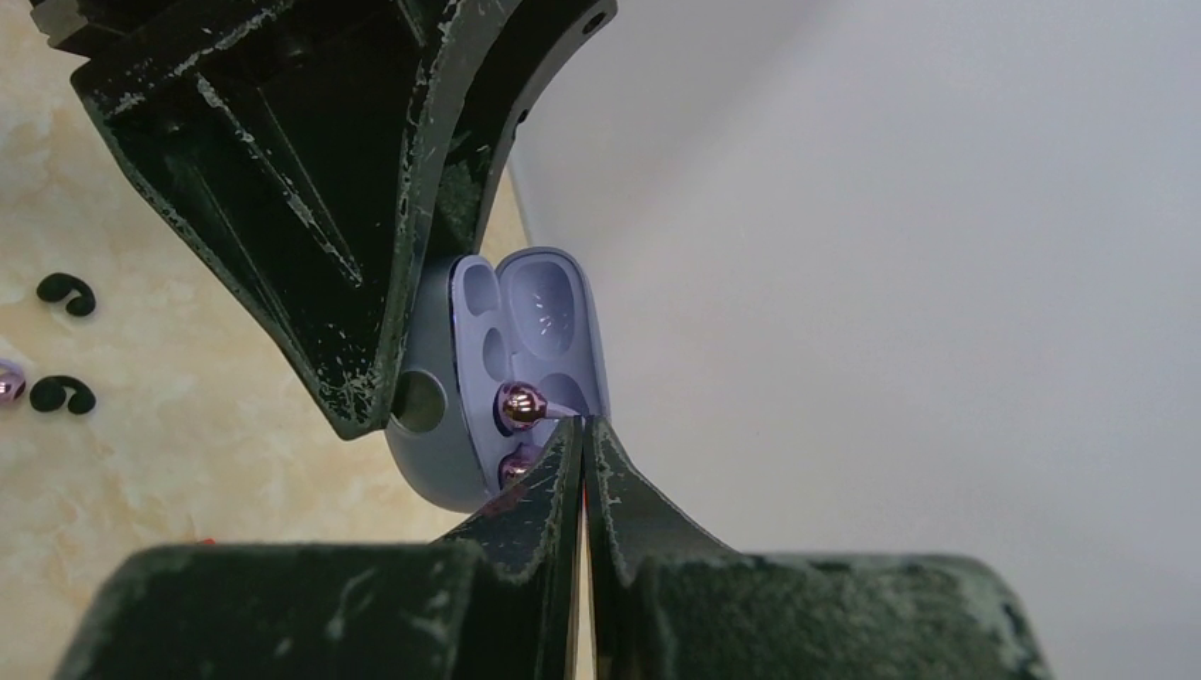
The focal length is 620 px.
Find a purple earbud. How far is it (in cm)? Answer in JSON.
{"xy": [10, 371], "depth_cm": 31.5}
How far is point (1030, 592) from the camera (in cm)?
49.7
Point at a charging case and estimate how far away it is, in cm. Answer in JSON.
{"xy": [502, 325], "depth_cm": 14.9}
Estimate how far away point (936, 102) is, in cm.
52.4
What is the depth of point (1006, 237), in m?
0.500
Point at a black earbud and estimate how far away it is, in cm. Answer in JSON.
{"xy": [60, 284], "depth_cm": 34.1}
